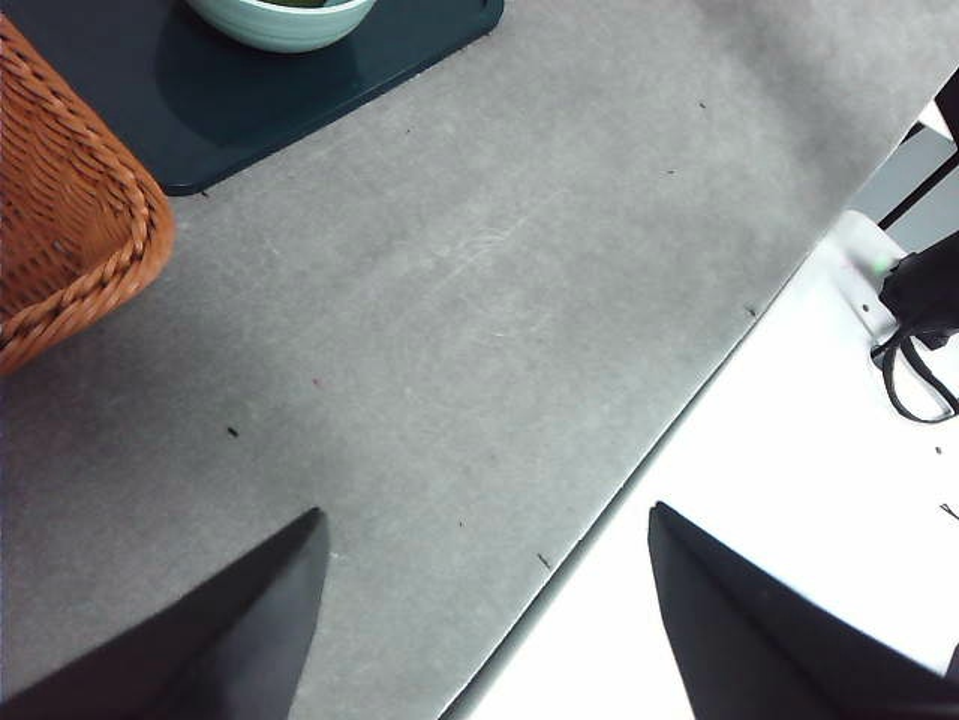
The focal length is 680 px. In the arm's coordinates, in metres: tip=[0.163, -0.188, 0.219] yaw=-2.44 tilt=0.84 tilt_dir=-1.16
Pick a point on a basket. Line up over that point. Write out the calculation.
Basket: pixel (84, 216)
Where the gripper would land: (355, 618)
Gap right in the picture: about -0.130 m
Gap up in the picture: about 0.152 m
Picture right, in the arm's axes = (cos(yaw), sin(yaw)) = (cos(-2.44), sin(-2.44)) = (-0.764, -0.645)
Picture up, in the arm's axes = (-sin(yaw), cos(yaw)) = (0.645, -0.764)
Move = gap right * picture right + gap up * picture up = -0.130 * (-0.764, -0.645) + 0.152 * (0.645, -0.764) = (0.197, -0.032) m
New position = tip + move = (0.163, -0.188) + (0.197, -0.032) = (0.360, -0.220) m
Distance to move = sqrt(0.197^2 + (-0.032)^2) = 0.200 m
Lined up already (within 0.02 m)? 0.200 >= 0.02, so no
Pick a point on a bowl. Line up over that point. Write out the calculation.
Bowl: pixel (267, 26)
Where the gripper would land: (355, 618)
Gap right in the picture: about -0.073 m
Gap up in the picture: about 0.275 m
Picture right, in the arm's axes = (cos(yaw), sin(yaw)) = (cos(-2.44), sin(-2.44)) = (-0.764, -0.645)
Picture up, in the arm's axes = (-sin(yaw), cos(yaw)) = (0.645, -0.764)
Move = gap right * picture right + gap up * picture up = -0.073 * (-0.764, -0.645) + 0.275 * (0.645, -0.764) = (0.233, -0.163) m
New position = tip + move = (0.163, -0.188) + (0.233, -0.163) = (0.396, -0.351) m
Distance to move = sqrt(0.233^2 + (-0.163)^2) = 0.284 m
Lined up already (within 0.02 m)? 0.284 >= 0.02, so no
